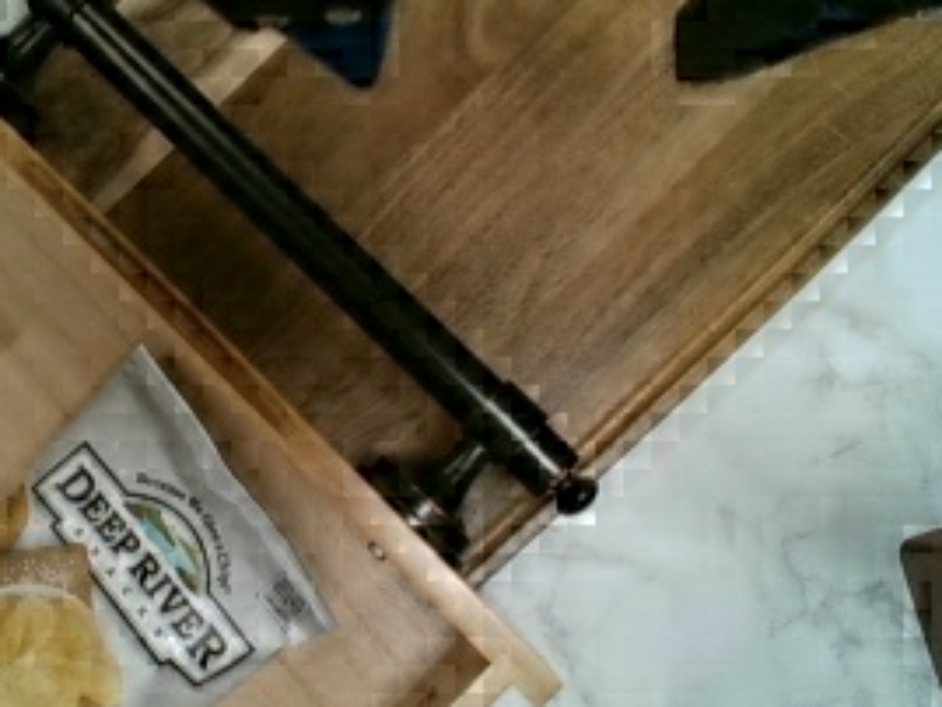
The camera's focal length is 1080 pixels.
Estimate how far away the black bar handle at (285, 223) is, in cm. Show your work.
Actual size ~ 2.0 cm
Opposite edges: (270, 239), (309, 199)
Size in the image = sqrt((309 - 270)**2 + (239 - 199)**2) = 56 px
Depth = focal length * actual size / size in the image = 1080 * 2.0 / 56 = 38.6 cm
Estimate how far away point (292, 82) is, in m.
0.462
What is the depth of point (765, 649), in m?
0.438
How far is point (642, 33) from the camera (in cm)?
44.9
